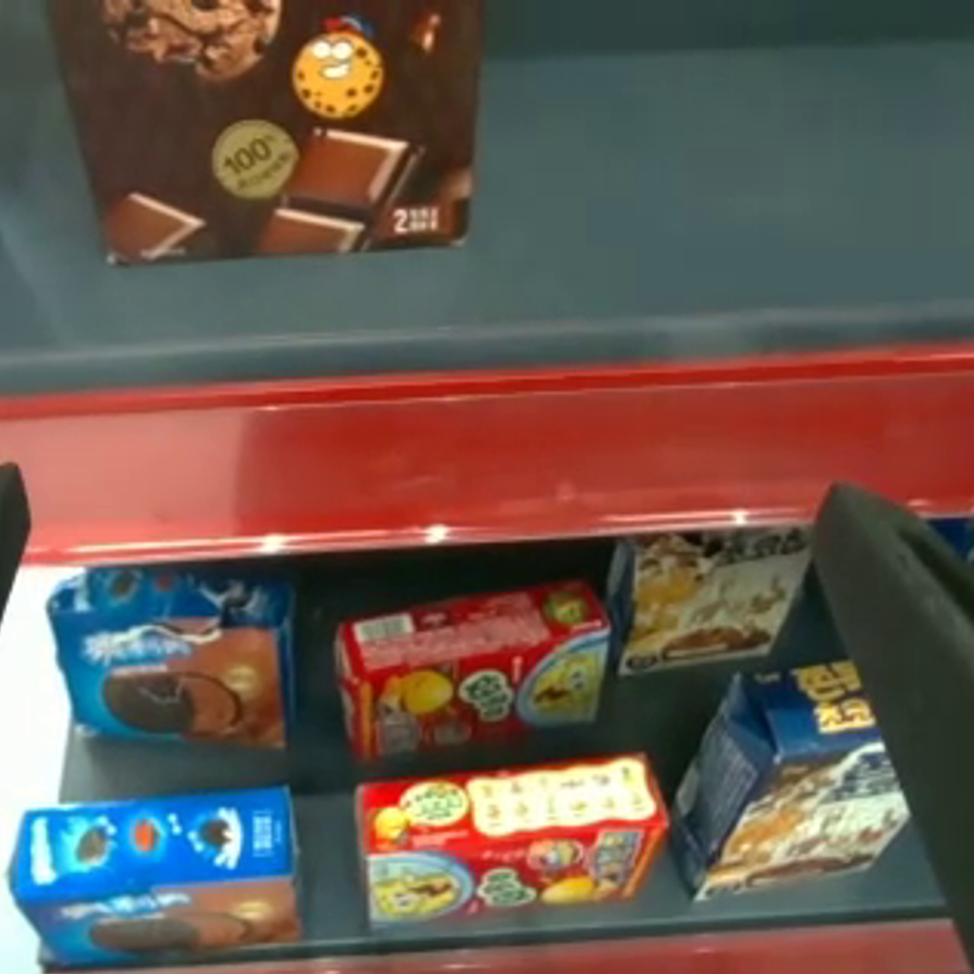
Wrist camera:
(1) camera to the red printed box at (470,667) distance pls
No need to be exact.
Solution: 57 cm
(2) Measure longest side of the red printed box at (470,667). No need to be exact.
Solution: 15 cm
